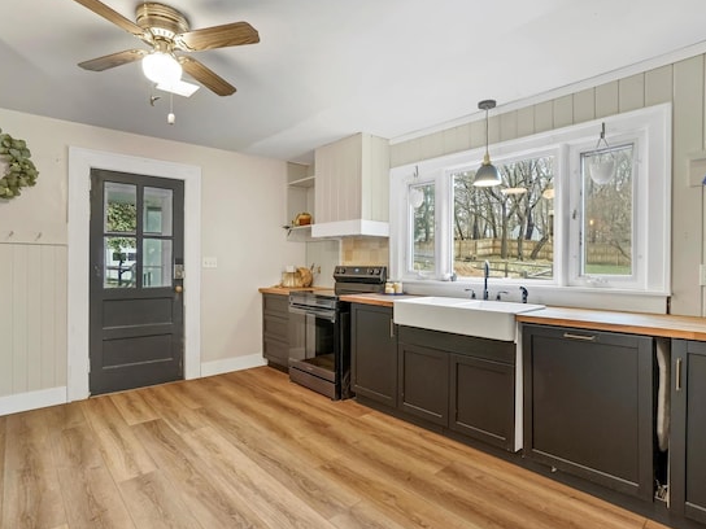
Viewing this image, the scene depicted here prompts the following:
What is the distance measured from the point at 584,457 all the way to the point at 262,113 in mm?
3102

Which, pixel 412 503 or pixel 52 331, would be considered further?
pixel 52 331

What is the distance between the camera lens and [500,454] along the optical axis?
2.37m

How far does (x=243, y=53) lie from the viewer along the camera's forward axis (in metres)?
2.26

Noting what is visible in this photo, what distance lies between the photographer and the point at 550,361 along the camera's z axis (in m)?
2.10

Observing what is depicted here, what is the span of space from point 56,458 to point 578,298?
3390 mm

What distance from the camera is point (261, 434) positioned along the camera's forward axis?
2.71 meters

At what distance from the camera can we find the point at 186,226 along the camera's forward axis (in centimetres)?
399

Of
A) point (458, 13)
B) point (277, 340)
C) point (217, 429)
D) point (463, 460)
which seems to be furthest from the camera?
point (277, 340)

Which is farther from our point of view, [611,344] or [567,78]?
[567,78]

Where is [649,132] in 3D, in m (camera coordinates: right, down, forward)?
(1.74, -0.77, 2.31)

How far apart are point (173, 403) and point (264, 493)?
1657 millimetres

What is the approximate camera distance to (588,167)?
2642 mm

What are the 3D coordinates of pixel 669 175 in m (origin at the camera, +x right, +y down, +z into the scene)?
(1.79, -0.50, 2.22)

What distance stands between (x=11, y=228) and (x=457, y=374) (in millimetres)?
3528

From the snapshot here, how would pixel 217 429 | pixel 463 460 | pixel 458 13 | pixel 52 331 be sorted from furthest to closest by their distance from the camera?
1. pixel 52 331
2. pixel 217 429
3. pixel 463 460
4. pixel 458 13

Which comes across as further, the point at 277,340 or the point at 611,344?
the point at 277,340

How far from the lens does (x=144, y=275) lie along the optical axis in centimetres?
376

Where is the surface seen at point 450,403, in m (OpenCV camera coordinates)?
(0.63, 0.90, 2.55)

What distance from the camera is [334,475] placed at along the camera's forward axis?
219 centimetres

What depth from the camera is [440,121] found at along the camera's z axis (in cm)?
329

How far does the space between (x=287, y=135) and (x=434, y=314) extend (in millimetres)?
2195

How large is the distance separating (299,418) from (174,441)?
0.85m
